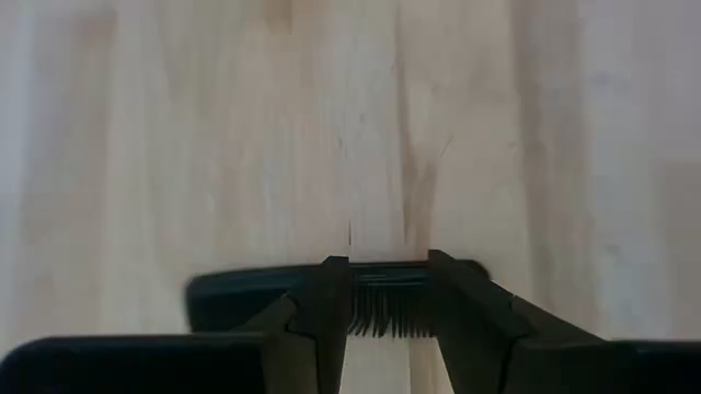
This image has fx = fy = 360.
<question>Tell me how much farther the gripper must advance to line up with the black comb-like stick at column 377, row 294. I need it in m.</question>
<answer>0.025 m</answer>
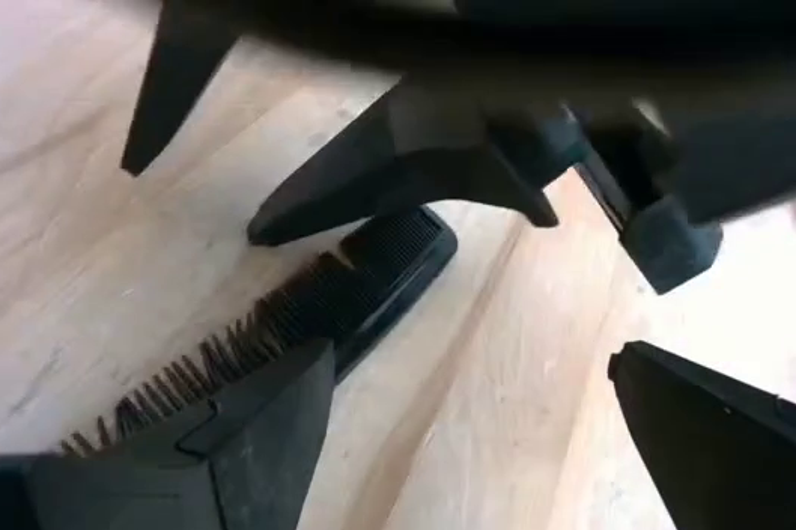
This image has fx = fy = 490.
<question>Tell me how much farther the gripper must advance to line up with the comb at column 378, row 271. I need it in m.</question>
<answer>0.026 m</answer>
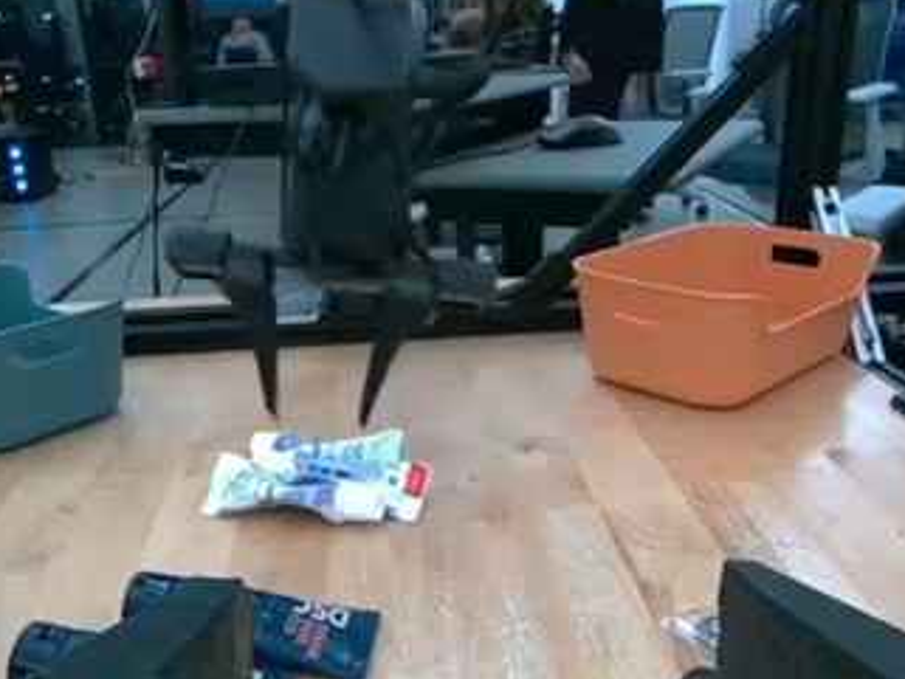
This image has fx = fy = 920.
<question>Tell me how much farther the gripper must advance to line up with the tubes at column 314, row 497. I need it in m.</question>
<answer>0.339 m</answer>
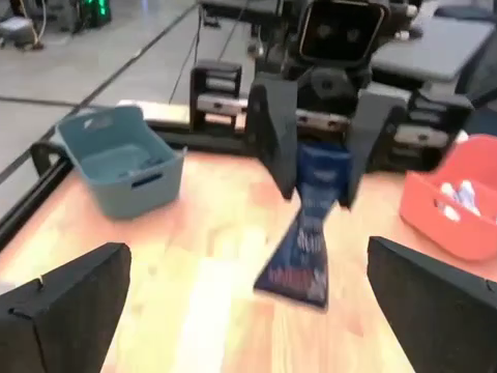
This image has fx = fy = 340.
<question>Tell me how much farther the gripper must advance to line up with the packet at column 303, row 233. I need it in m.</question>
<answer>0.062 m</answer>
